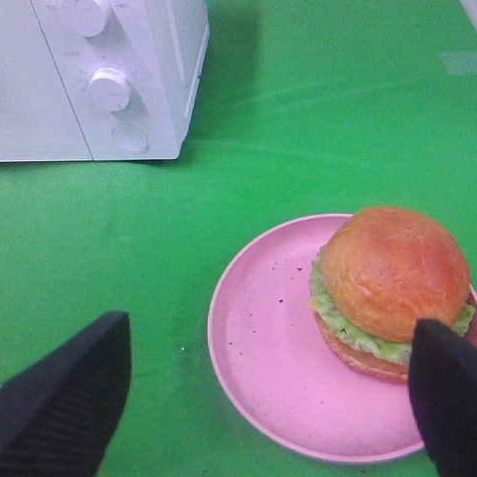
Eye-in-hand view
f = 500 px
fingers closest to the round button @ <128, 138> or the burger @ <391, 268> - the burger
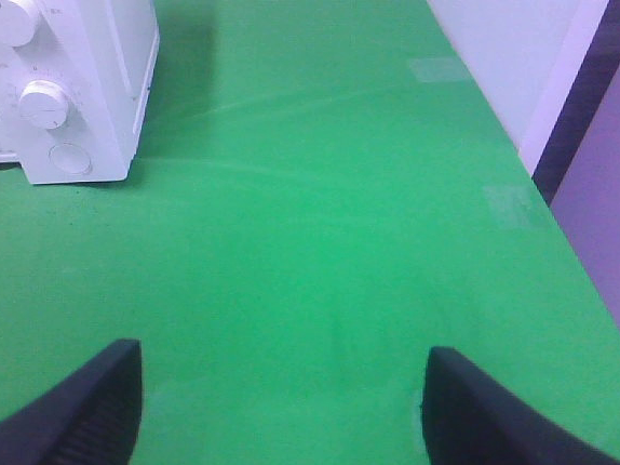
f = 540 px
fingers closest to the white dial knob @ <11, 21> or the round button @ <68, 157> - the white dial knob
